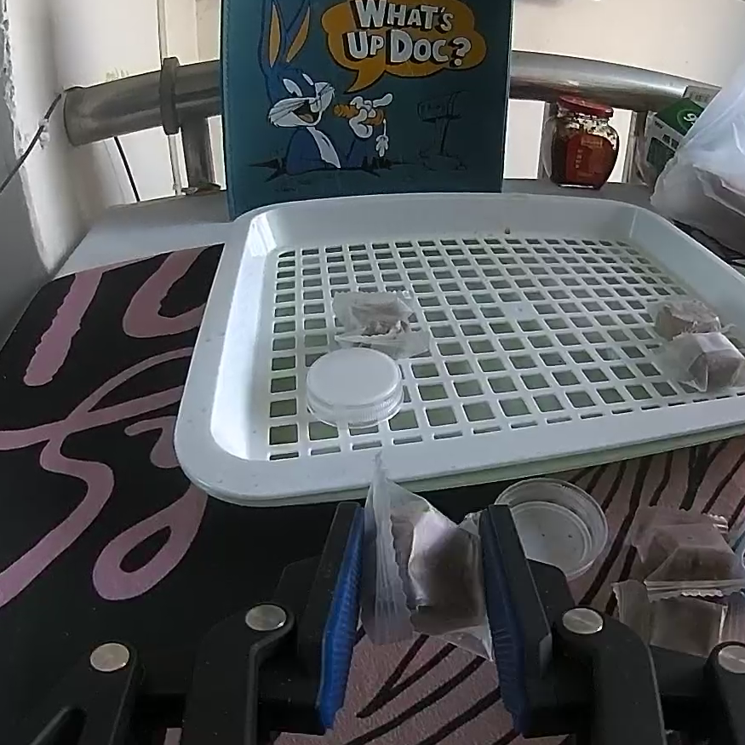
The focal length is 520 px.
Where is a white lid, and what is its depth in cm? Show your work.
Position in the image: (352, 383)
Edges: (306, 386), (402, 386)
Size in pixels = 402 - 306 = 96 px
True size ~ 3.7 cm
Depth = focal length * true size / size in pixels = 520 * 3.7 / 96 = 20.0 cm
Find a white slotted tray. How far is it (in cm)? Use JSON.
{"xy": [545, 371], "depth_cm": 23.6}
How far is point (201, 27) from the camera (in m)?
1.136
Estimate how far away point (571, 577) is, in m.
0.162
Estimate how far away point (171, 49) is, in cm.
83.1
